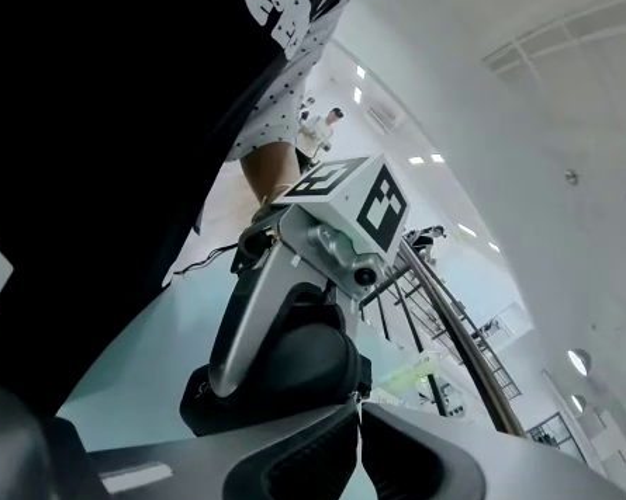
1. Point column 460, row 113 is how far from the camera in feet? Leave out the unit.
8.4
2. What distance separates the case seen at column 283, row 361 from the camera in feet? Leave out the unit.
0.3
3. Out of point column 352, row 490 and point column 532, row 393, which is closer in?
point column 352, row 490
